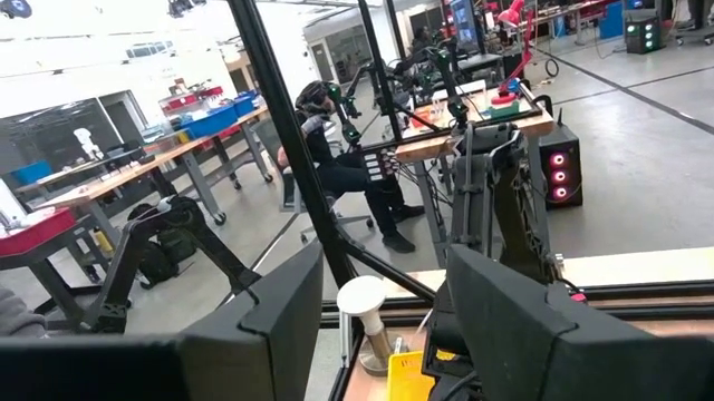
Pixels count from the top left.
### Estimate the distance between the camera and the surface at (x=355, y=59). In meters, please. Roughly is fine. Number only.
5.2

### Estimate depth: the surface at (x=141, y=55). In meters, please. Roughly is fine. Number only.
4.9

### Which of the surface at (x=623, y=60) or the surface at (x=543, y=129) is the shorter distance from the camera?
surface at (x=543, y=129)

### How far off is the surface at (x=637, y=143) from whoever took this picture (meters)? Roughly is fine. Number only.
2.9

### Now find how far the surface at (x=355, y=59) is from the surface at (x=141, y=55). In meters, please. Roughly is fine. Number only.
2.9

### Given 2 meters, is the surface at (x=485, y=72) nearer the camera than that? Return a boolean.
False

### Estimate the distance that separates the surface at (x=623, y=60) and the surface at (x=543, y=129). In meters, please. Roughly is fine. Number only.
4.6

### depth of the surface at (x=85, y=76)
In meters, please. Roughly is fine. Number only.
4.5

